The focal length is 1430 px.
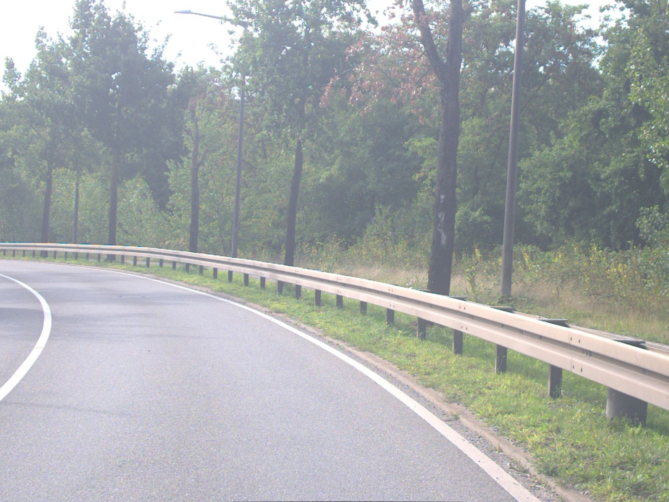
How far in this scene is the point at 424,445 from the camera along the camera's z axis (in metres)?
10.2

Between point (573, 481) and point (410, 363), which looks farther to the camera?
point (410, 363)

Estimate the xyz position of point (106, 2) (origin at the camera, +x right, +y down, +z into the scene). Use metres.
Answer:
(-8.72, -9.43, 54.69)

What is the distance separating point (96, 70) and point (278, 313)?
3008cm

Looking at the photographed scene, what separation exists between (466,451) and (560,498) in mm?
1918

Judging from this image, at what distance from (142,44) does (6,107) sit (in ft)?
43.2

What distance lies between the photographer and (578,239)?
151 feet

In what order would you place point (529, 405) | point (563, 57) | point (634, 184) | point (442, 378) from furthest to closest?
point (563, 57), point (634, 184), point (442, 378), point (529, 405)

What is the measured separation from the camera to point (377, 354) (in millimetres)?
16949

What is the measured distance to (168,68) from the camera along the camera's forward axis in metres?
53.0

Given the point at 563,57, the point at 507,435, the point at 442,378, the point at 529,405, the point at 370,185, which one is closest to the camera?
the point at 507,435

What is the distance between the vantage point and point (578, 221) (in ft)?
149

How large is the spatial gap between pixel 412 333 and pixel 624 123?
26.0 meters

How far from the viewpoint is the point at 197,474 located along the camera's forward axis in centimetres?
906

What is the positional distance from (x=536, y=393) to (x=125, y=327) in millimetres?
11529

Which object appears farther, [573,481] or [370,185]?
[370,185]

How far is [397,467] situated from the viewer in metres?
9.24

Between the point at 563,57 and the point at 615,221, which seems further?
the point at 563,57

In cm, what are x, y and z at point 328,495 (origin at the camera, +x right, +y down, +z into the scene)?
(-4, 142, 835)

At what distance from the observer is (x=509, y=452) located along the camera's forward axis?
378 inches

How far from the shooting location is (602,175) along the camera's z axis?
45.7 meters

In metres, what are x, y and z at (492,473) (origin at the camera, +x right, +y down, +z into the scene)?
(0.99, 1.39, 9.03)

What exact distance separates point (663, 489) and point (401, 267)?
33274mm
